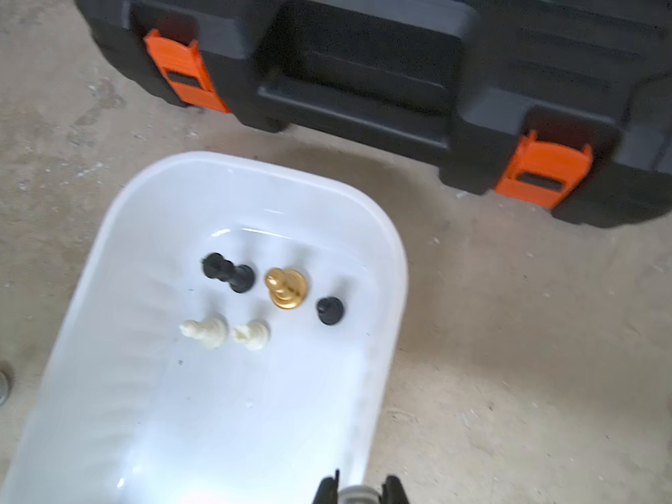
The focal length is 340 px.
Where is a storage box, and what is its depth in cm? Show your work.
Pixel: (83, 368)
Opposite edges: (50, 355), (366, 470)
Size in pixels = sqrt((366 - 50)**2 + (470 - 355)**2) = 336 px
Physical size ~ 16.5 cm
Depth = focal length * physical size / size in pixels = 340 * 16.5 / 336 = 16.7 cm
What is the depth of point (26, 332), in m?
0.25
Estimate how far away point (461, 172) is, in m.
0.21
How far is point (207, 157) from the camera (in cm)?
18.3
